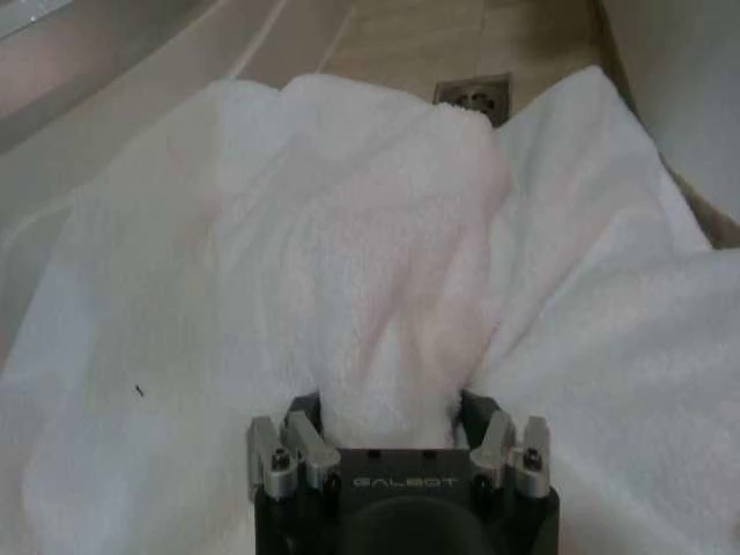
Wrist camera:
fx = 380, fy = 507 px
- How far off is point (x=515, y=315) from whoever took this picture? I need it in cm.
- Roughly 23.2 cm.
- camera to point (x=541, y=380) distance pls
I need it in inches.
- Roughly 8.4 in.
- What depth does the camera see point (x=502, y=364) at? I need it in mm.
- Roughly 231 mm.
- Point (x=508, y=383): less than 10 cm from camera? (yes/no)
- No.
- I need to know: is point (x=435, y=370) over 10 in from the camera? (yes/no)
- No.
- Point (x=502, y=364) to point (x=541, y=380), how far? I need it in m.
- Roughly 0.025 m.
